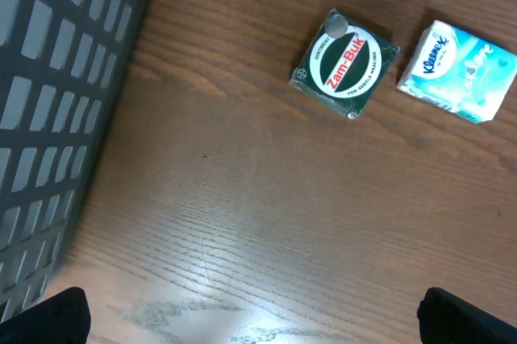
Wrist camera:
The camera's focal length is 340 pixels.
the 3d offset from hand to the Kleenex pack in hand frame
In centimetres, please. Digits only. Use signs: + is right and down and forward.
(16.1, -3.9, 20.0)
What is the remaining forward travel for the fingers to reach the green Zam-Buk tin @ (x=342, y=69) in centimetres? Digits only.
20.8
By how much, and which way, is the green Zam-Buk tin off to the side of the gripper in centimetres? Digits only. Positive means right.
7.2
In the camera on the hand, the green Zam-Buk tin is how much up or down from the gripper center line in centimetres? Digits only. Count down as positive.
-4.0
